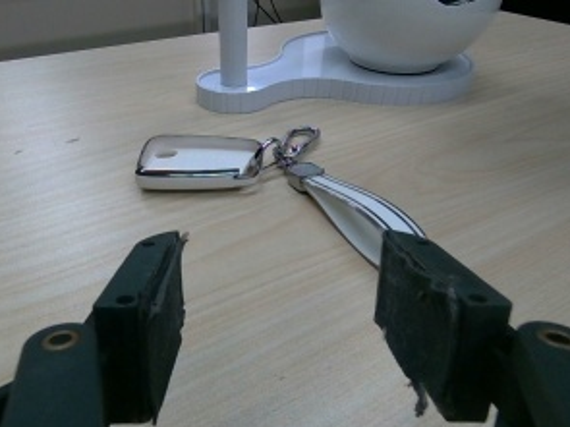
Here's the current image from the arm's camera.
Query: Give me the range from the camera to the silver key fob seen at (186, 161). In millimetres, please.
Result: 222 millimetres
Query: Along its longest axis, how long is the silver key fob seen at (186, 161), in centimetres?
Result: 6.4 centimetres
